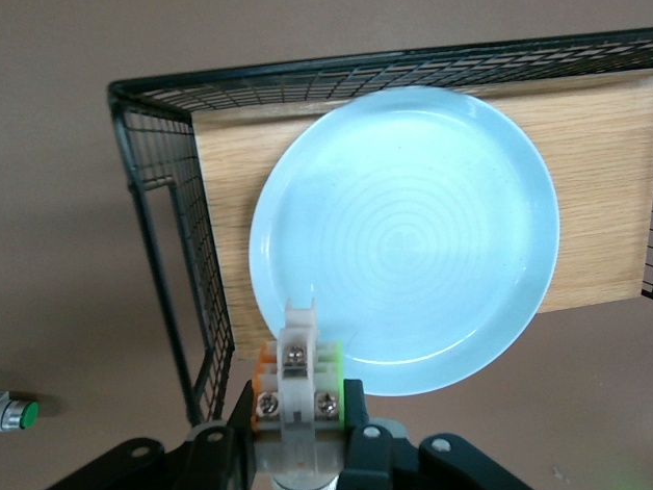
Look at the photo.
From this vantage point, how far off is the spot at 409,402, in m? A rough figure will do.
0.48 m
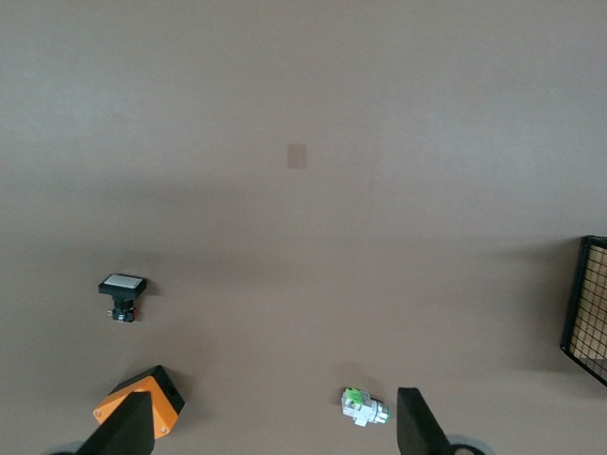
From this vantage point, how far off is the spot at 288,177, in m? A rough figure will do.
0.52 m
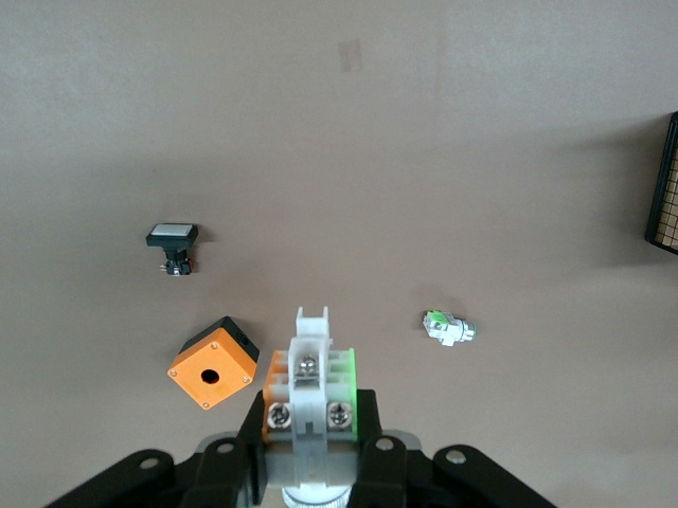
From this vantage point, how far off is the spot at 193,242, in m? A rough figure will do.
0.48 m
